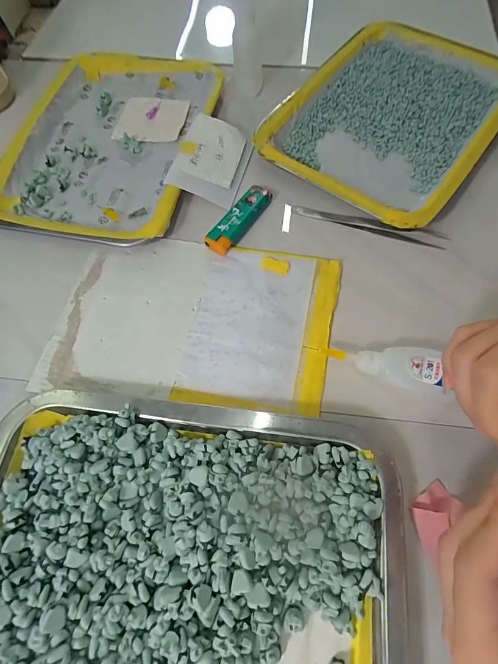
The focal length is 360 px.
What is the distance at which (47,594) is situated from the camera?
8.00 inches

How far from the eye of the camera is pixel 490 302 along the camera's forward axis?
282 mm

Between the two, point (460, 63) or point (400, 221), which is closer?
point (400, 221)

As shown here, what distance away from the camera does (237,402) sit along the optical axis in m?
0.257

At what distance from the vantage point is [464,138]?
35.5 cm

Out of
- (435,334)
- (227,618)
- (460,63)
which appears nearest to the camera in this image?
(227,618)

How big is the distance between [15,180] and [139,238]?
0.532 ft

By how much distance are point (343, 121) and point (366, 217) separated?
131 mm

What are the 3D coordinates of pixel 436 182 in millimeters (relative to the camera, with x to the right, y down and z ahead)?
(175, -139, 334)

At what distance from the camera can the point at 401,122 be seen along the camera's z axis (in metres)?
0.366

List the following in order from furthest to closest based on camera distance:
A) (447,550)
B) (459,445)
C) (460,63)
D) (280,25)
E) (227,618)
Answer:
(280,25) → (460,63) → (459,445) → (227,618) → (447,550)

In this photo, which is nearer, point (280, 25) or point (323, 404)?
point (323, 404)

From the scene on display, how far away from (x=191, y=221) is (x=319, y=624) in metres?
0.312

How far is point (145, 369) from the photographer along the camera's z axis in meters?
0.275

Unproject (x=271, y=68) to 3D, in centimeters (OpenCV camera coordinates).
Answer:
(2.6, -30.4, 41.8)

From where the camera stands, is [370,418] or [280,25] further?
[280,25]

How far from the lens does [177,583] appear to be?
19.7cm

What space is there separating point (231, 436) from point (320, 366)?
81 mm

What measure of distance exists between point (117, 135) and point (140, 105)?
0.052m

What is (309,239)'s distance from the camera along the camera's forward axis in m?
0.318

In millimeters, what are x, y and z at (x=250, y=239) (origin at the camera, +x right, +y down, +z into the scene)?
(2, -81, 316)

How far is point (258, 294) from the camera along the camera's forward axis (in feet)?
0.958

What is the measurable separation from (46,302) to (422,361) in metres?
0.298
